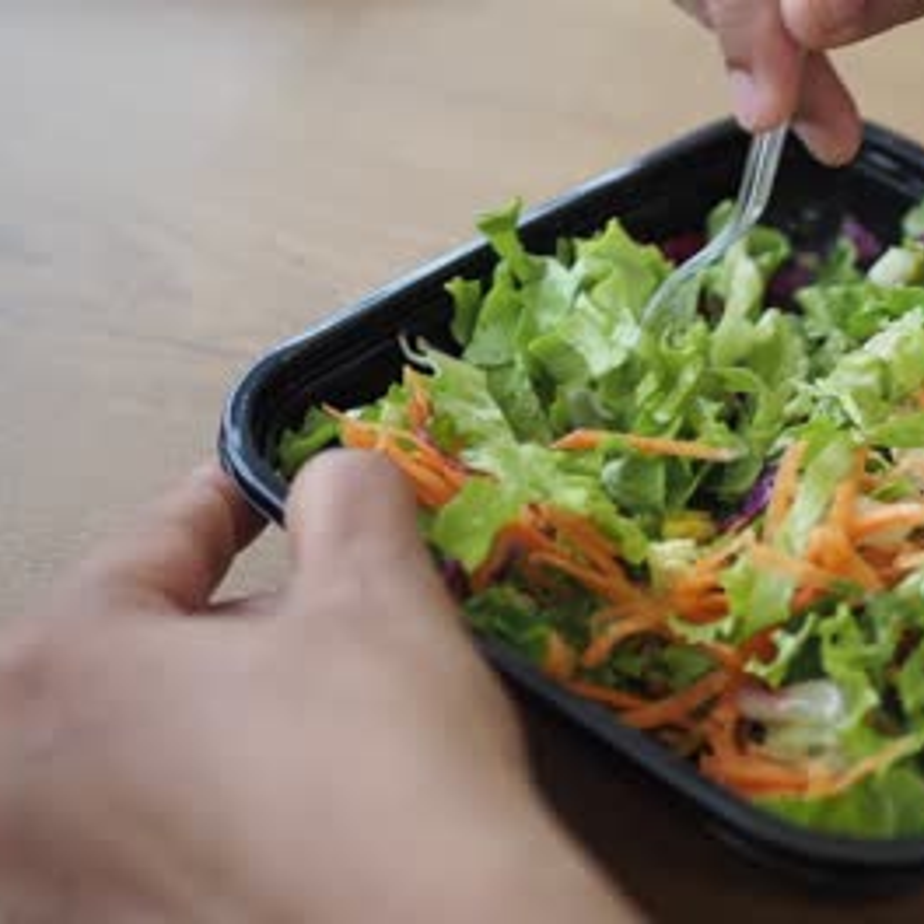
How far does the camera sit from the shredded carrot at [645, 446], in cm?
58.0 centimetres
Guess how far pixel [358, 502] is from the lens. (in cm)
50.8 centimetres
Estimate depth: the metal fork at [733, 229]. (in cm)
64.4 centimetres
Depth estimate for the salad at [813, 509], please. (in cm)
55.8 centimetres
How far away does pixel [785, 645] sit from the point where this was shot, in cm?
53.5 centimetres
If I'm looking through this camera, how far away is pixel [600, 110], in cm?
75.2 centimetres
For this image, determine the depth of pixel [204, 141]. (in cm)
72.7 centimetres
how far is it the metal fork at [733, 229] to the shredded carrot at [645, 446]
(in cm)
8.3 centimetres
